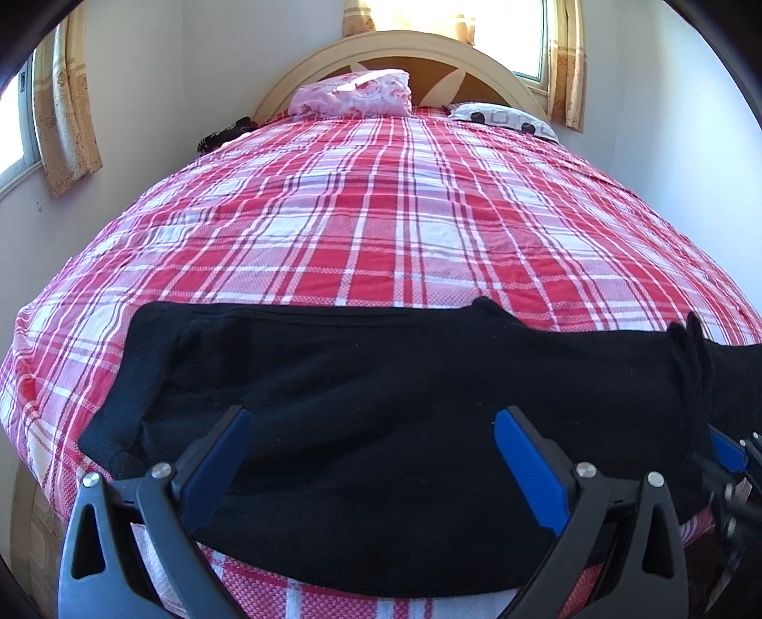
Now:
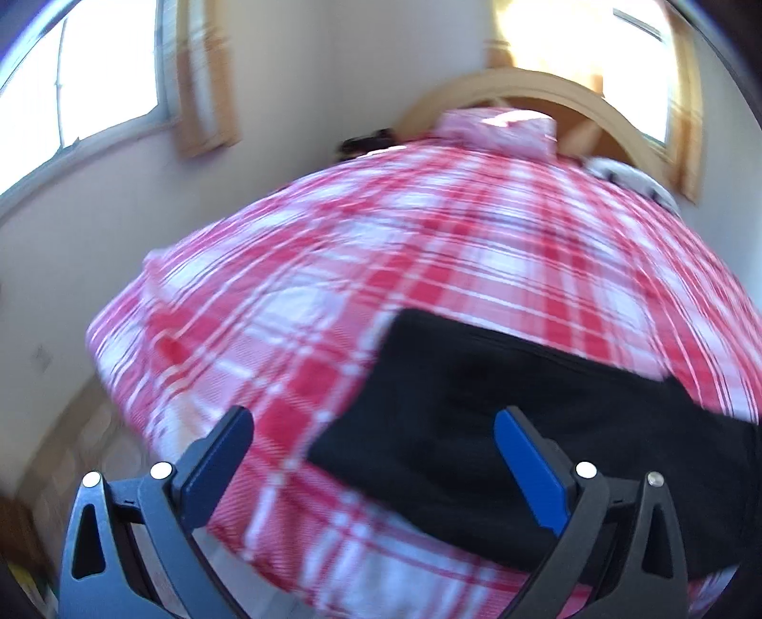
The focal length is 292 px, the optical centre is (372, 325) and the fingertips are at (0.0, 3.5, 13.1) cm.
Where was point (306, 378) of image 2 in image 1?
[96, 385]
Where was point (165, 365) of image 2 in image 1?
[26, 401]
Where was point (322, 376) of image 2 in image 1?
[106, 380]
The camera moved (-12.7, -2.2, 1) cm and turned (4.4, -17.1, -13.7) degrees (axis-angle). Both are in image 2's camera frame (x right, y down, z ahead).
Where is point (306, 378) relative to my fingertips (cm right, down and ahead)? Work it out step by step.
In image 1: (96, 385)
Lens distortion: too large to triangulate
Estimated depth ~ 19.7 cm
Right of the camera ~ -4.6 cm
Down from the camera ~ 3.7 cm
From the fingertips = (right, down, depth) - fingertips = (-4.6, 3.7, 19.7) - (0.0, 3.5, 13.1) = (-4.6, 0.2, 6.6) cm
Would the fingertips close on that exact spot? no
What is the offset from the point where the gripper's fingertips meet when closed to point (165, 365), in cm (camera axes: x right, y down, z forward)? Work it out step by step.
In image 1: (26, 401)
Lens distortion: too large to triangulate
Estimated depth ~ 18.9 cm
Right of the camera ~ -16.5 cm
Down from the camera ~ 3.2 cm
From the fingertips = (right, down, depth) - fingertips = (-16.5, 3.2, 18.9) - (0.0, 3.5, 13.1) = (-16.5, -0.3, 5.8) cm
Would the fingertips close on that exact spot? no
